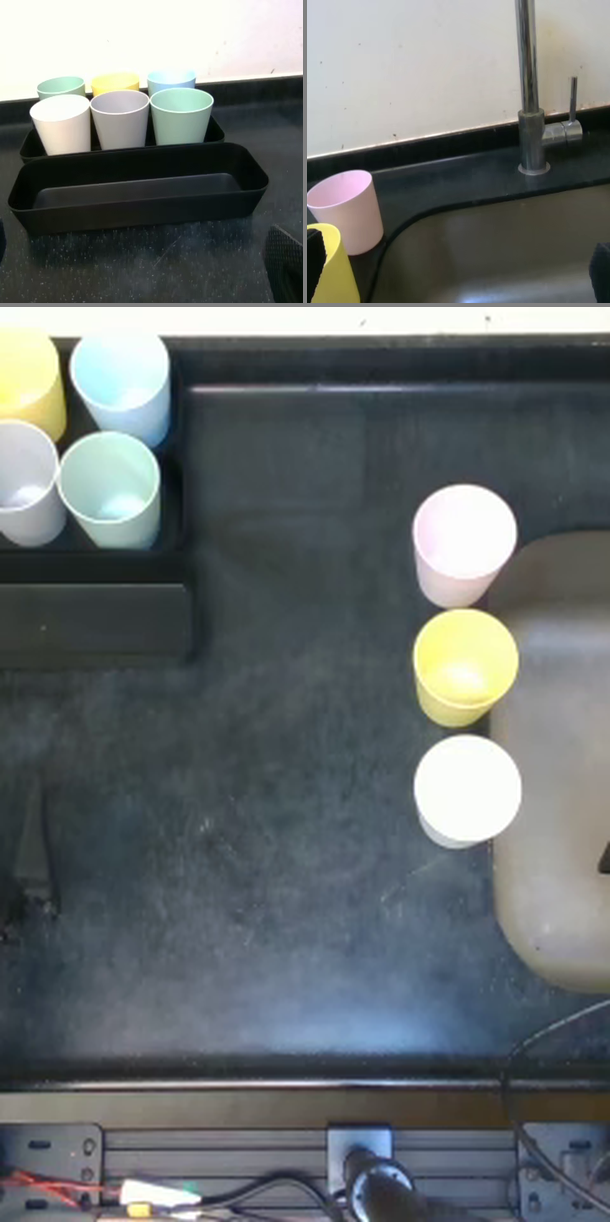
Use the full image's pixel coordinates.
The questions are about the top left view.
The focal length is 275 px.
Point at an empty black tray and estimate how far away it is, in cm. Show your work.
Pixel: (138, 207)
Endpoints: (10, 197), (266, 176)
Size in the image = √((266 − 10)² + (197 − 176)²) = 257 px
Actual size ≈ 26.4 cm
Distance from the camera = focal length × actual size / size in the image = 275 × 26.4 / 257 = 28.2 cm
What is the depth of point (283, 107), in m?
0.481
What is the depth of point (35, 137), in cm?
39.0
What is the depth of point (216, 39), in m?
0.447
